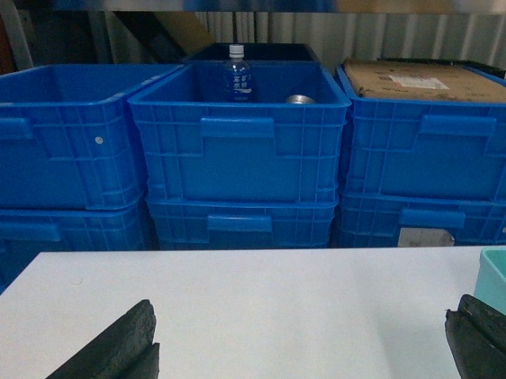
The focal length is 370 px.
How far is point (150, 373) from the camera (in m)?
0.10
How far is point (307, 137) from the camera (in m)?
0.53
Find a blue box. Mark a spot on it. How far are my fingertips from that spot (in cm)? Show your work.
Where the fingertips would meet: pixel (306, 305), depth ~ 10.0 cm
Blue box: pixel (265, 150), depth ~ 53.5 cm
Ahead = object depth - fingertip depth = 53.5 - 10.0 = 43.5 cm
Right of the fingertips ~ -2.3 cm
Down from the fingertips ~ -12.9 cm
Total distance = sqrt(ahead**2 + right**2 + down**2) = sqrt(43.5**2 + (-2.3)**2 + (-12.9)**2) = 45.4 cm
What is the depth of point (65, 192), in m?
0.54
